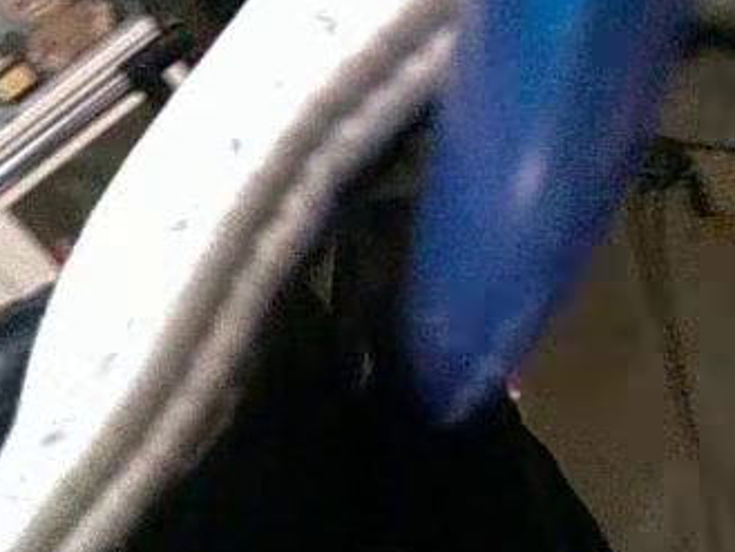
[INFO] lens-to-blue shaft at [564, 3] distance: 59 mm
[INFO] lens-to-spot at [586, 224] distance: 62 mm
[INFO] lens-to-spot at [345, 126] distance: 62 mm
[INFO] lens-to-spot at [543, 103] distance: 62 mm
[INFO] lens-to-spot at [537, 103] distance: 62 mm
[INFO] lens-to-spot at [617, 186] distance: 62 mm
